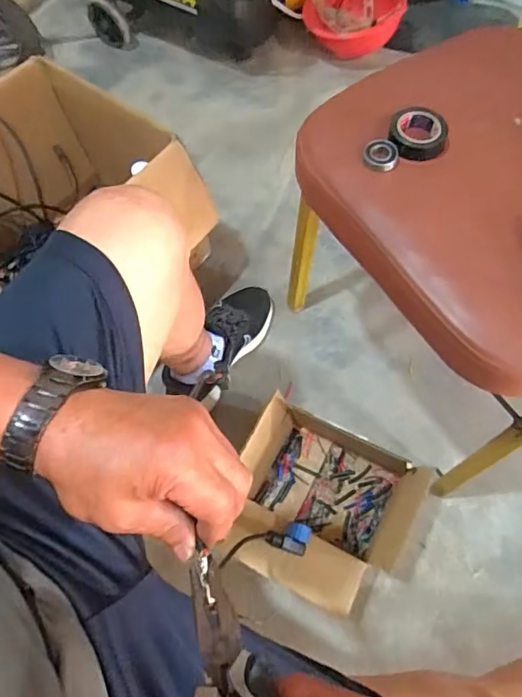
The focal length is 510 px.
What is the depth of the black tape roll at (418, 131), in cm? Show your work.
Edges: (388, 134), (448, 134)
Physical span ≈ 6.0 cm
Span in pixels = 448 - 388 = 60 px
Depth = focal length · physical span / span in pixels = 510 · 6.0 / 60 = 51.0 cm
